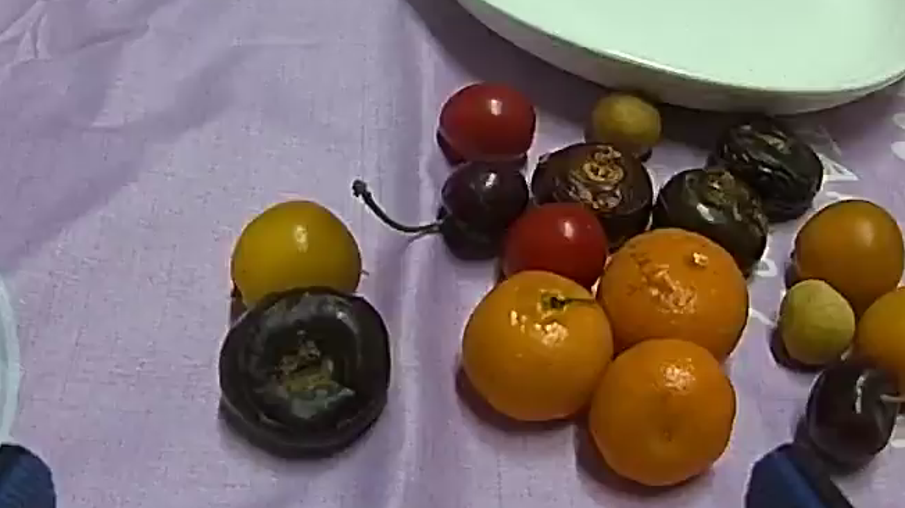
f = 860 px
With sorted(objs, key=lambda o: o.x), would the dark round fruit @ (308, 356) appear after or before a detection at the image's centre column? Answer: before
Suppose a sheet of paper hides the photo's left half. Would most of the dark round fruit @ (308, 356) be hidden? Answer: yes
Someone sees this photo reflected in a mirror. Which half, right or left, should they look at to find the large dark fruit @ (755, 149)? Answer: left
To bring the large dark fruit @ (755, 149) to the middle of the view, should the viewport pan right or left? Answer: right
